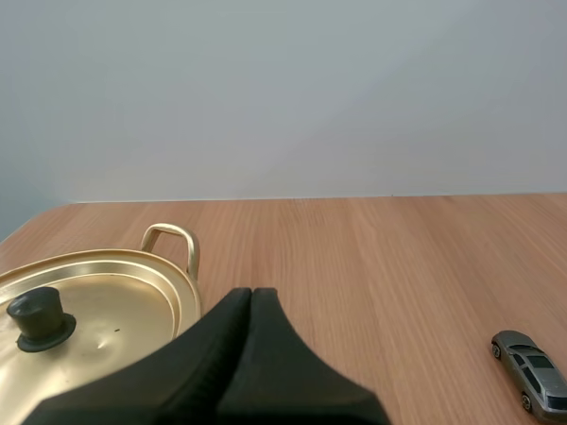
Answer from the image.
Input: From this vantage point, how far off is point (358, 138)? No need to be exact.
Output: ~46 cm
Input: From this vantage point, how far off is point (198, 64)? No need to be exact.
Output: ~43 cm
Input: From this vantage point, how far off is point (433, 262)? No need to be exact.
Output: ~37 cm
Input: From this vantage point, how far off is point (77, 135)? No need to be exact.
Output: ~47 cm
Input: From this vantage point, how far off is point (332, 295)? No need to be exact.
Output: ~33 cm
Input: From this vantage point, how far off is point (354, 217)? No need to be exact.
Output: ~45 cm
